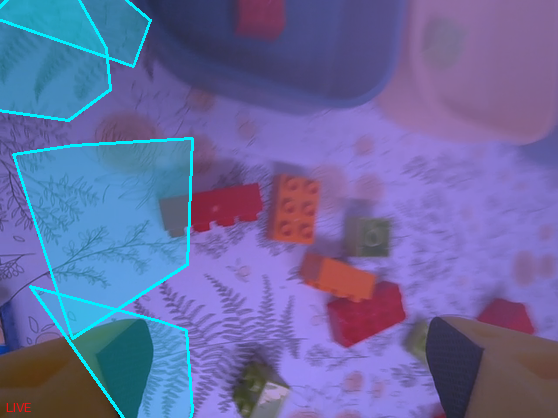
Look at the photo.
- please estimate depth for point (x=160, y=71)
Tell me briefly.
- Its depth is about 22.7cm.
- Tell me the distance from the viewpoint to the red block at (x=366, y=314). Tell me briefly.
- Maybe 26.4cm.
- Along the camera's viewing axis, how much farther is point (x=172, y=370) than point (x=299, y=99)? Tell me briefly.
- Roughly 3.2cm.
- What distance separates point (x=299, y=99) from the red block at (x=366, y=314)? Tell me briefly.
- ~17.0cm
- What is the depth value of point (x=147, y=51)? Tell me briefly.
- The depth is 22.3cm.
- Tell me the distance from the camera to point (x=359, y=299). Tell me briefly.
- The depth is 25.3cm.
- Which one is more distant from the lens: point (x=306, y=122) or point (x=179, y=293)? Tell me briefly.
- Point (x=306, y=122).
